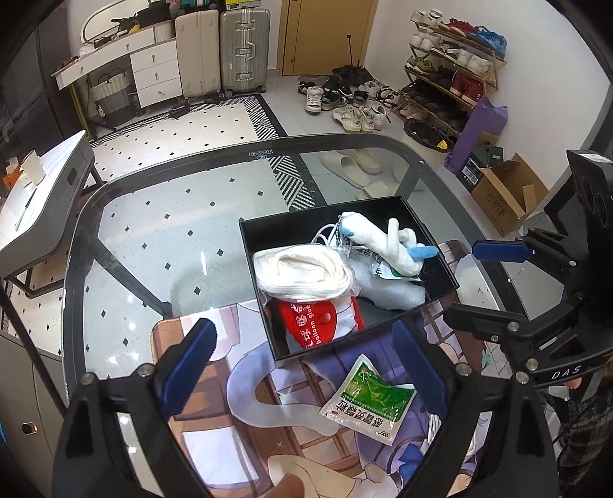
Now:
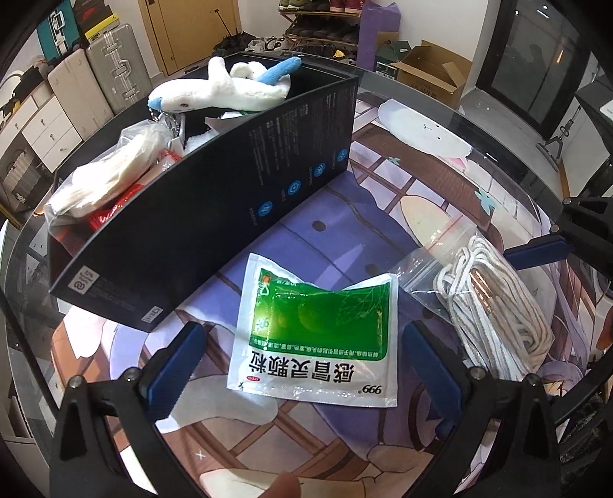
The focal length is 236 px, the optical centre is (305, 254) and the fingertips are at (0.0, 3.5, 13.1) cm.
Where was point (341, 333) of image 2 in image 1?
[385, 405]
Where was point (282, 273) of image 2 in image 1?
[371, 368]
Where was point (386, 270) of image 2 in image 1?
[413, 383]
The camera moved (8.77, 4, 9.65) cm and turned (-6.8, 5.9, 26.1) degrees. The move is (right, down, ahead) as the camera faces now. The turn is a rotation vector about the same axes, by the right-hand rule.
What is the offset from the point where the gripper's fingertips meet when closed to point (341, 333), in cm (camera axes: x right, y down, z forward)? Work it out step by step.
Match in image 1: (385, 405)
Lens distortion: too large to triangulate
Estimated depth ≈ 10.2 cm
Right of the camera ≈ 1.7 cm
Down from the camera ≈ 3.6 cm
Offset = (right, down, depth) - fingertips = (1.7, 3.6, 10.2) - (0.0, 3.5, 13.1) = (1.7, 0.1, -2.9) cm
Between the fingers? maybe
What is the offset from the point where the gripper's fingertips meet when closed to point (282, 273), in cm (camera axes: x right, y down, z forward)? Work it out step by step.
Match in image 1: (371, 368)
Lens distortion: too large to triangulate
Estimated depth ≈ 11.2 cm
Right of the camera = (x - centre x) × depth / focal length = (282 - 305) × 11.2 / 236 = -1.1 cm
Down from the camera = (y - centre y) × depth / focal length = (273 - 254) × 11.2 / 236 = 0.9 cm
Offset = (right, down, depth) - fingertips = (-1.1, 0.9, 11.2) - (0.0, 3.5, 13.1) = (-1.1, -2.6, -1.9) cm
Between the fingers? no
